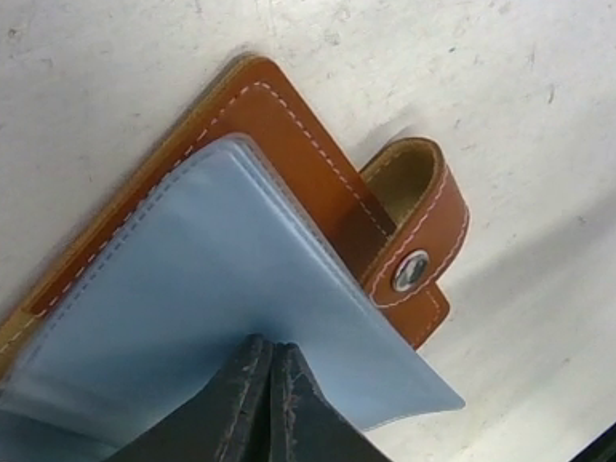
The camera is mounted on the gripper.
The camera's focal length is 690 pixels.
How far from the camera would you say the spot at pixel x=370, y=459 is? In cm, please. 8.1
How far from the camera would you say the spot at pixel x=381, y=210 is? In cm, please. 15.1
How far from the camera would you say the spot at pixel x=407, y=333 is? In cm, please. 18.2
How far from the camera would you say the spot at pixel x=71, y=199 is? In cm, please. 11.2
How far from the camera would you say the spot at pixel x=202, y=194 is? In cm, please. 11.9
